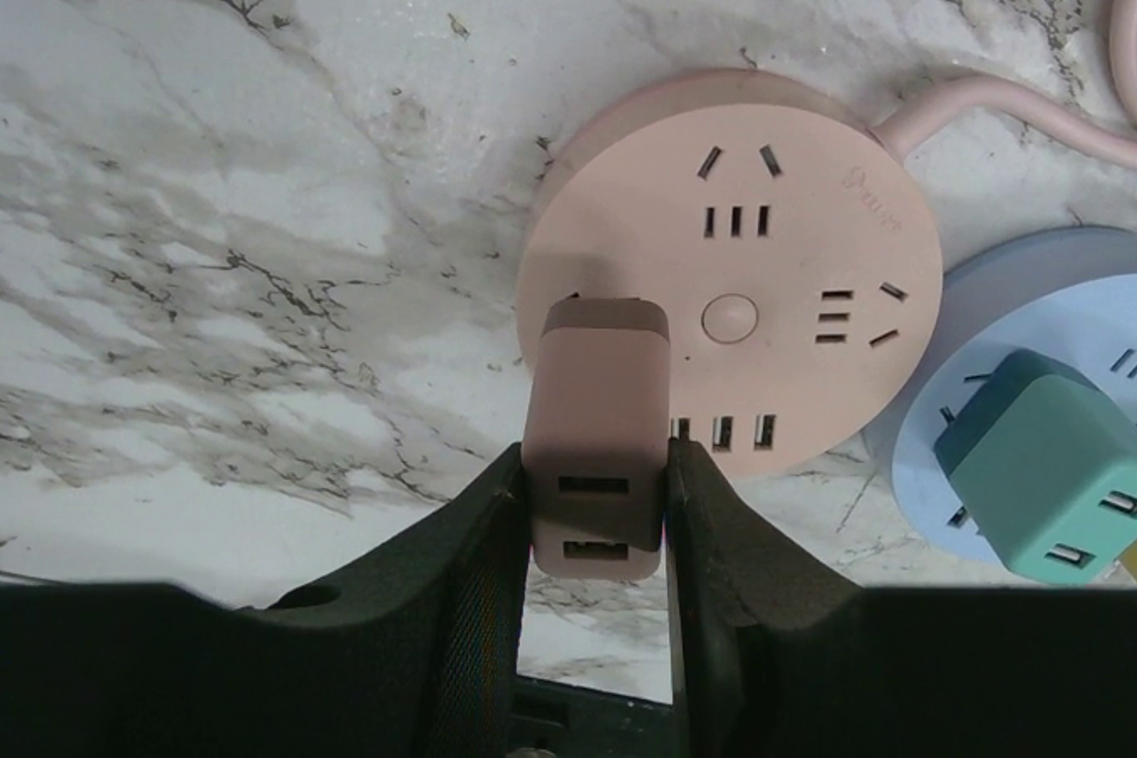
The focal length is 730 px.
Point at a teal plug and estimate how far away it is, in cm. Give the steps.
Position in the image: (1065, 482)
Edge pixels: (981, 534), (1116, 408)
Size in the image = √((1116 − 981)² + (534 − 408)²) = 185 px
Real size ≈ 4.4 cm
Distance = focal length × real size / size in the image = 730 × 4.4 / 185 = 17.4 cm
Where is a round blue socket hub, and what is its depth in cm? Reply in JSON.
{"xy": [1085, 295], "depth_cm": 18.5}
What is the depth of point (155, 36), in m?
0.168
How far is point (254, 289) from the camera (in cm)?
20.5
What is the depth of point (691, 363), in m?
0.190
